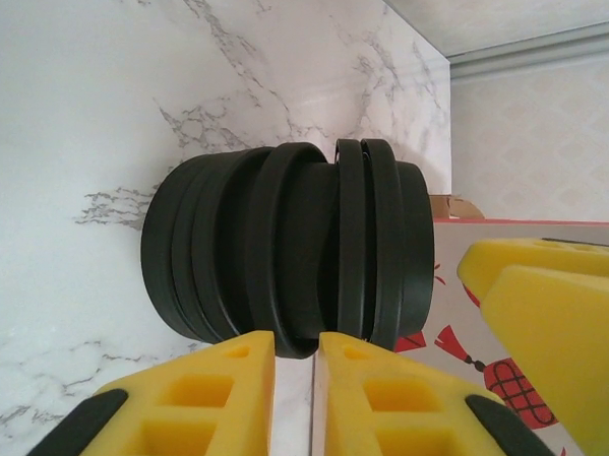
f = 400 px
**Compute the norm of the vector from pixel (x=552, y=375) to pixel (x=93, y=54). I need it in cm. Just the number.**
16.6

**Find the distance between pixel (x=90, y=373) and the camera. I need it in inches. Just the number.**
5.5

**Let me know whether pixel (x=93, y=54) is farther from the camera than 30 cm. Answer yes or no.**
No

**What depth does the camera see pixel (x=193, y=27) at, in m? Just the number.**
0.177

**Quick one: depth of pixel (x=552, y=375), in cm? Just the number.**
8.1

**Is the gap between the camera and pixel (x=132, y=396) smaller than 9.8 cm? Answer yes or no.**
Yes

